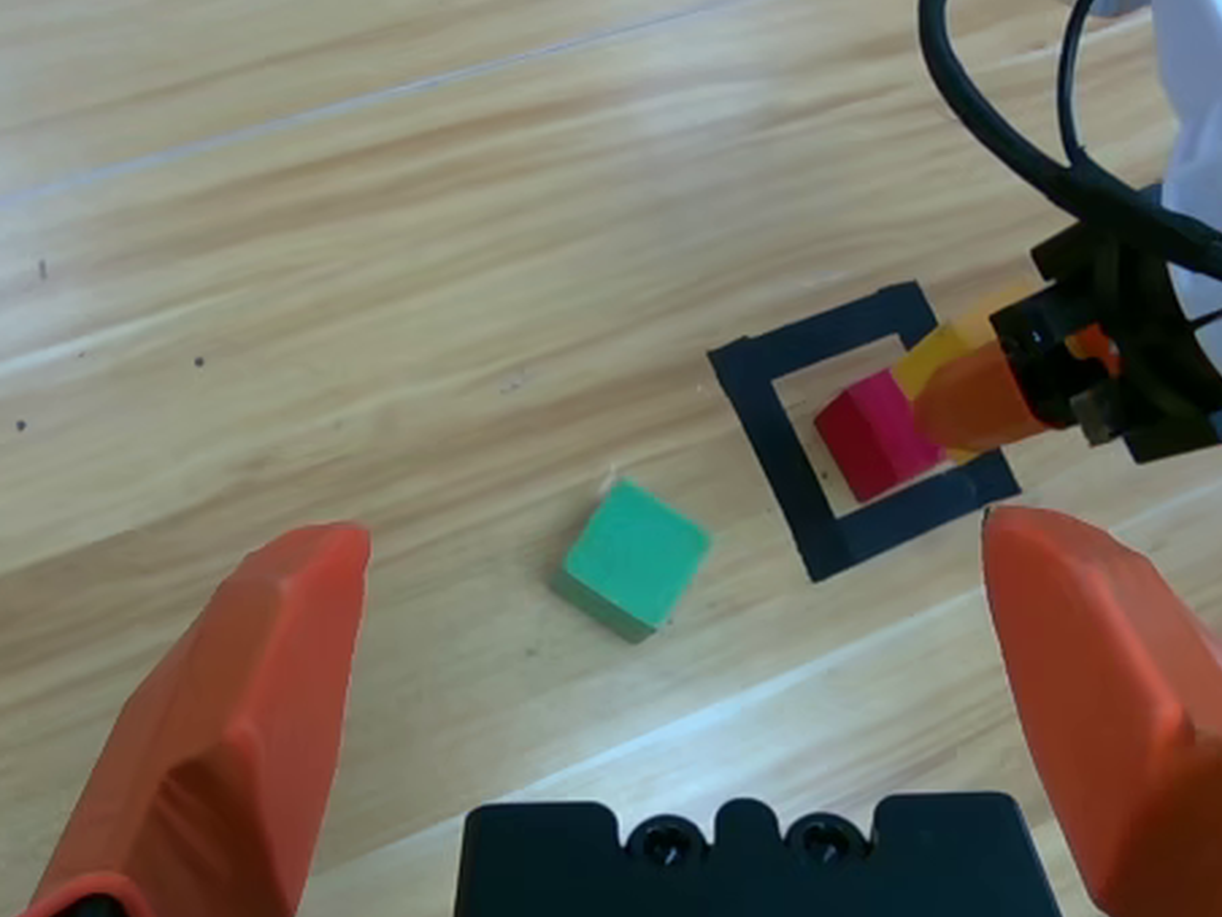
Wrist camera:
Grasp planning: width of the green block (mm)? Tell me briefly.

The true width of the green block is 40 millimeters.

depth from camera for the green block
Measure in mm. Tell me briefly.

The z-distance from the camera to the green block is 366 millimeters.

